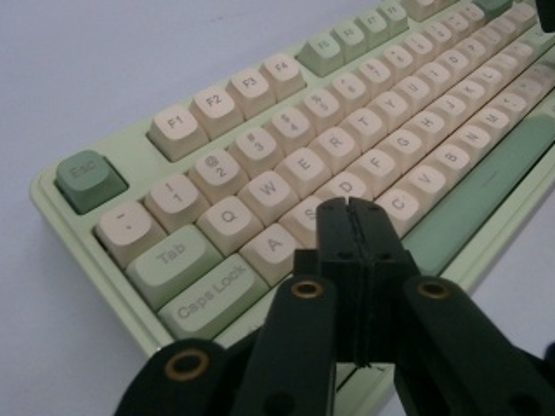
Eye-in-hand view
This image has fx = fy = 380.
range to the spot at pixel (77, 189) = 5.3 inches.
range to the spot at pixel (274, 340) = 2.2 inches.
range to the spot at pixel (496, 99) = 7.2 inches.
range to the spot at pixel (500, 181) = 6.0 inches.
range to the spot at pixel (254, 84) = 6.6 inches.
